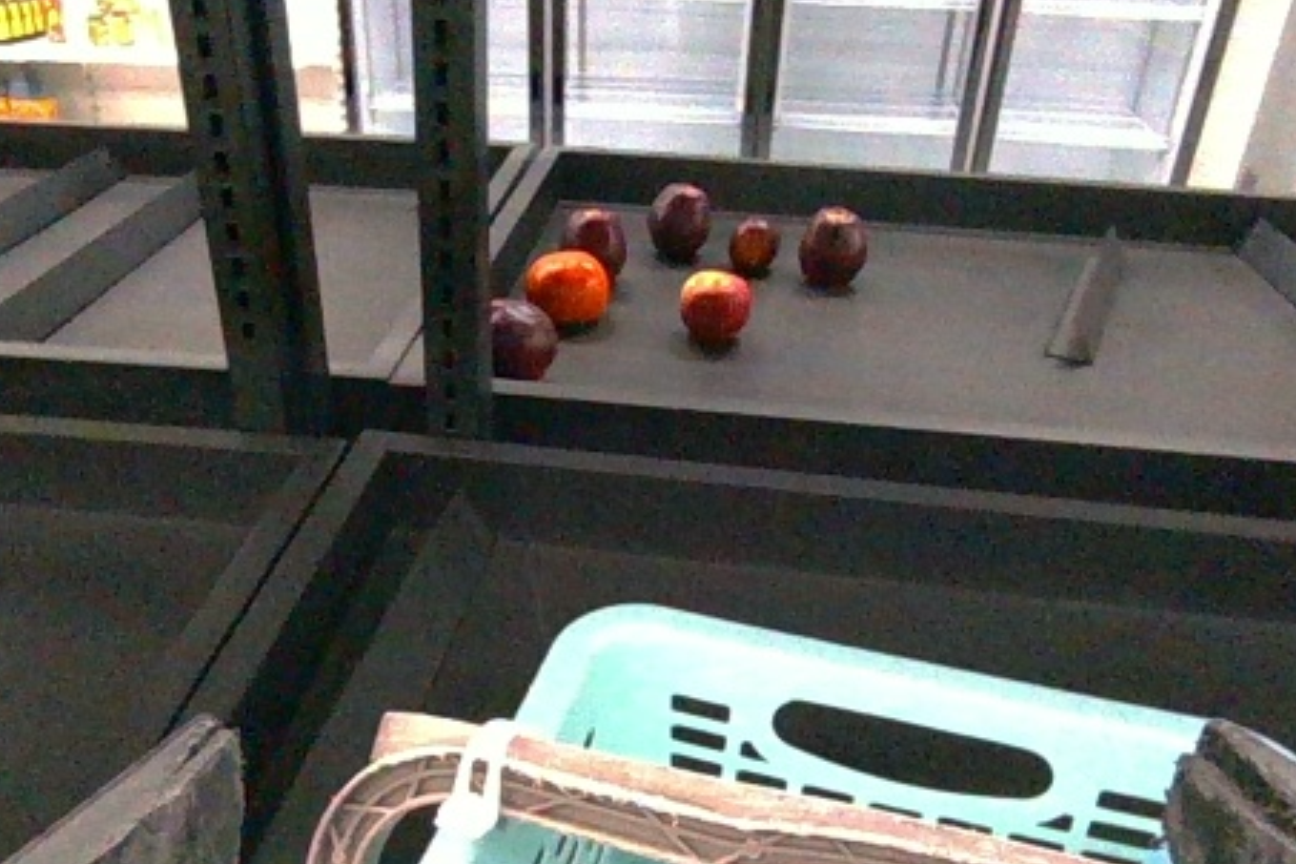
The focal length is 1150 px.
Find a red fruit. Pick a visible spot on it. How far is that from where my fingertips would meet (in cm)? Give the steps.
Where the fingertips would meet: at (713, 719), depth ≈ 10.2 cm
Red fruit: at (716, 298), depth ≈ 116.4 cm
Ahead = object depth − fingertip depth = 116.4 − 10.2 = 106.2 cm
Right of the fingertips ≈ 11.1 cm
Down from the fingertips ≈ -23.6 cm
Total distance = √(ahead² + right² + down²) = √(106.2² + 11.1² + (-23.6)²) = 109.4 cm
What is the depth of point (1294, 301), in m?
1.314
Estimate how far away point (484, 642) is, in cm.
76.2
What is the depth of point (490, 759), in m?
0.250
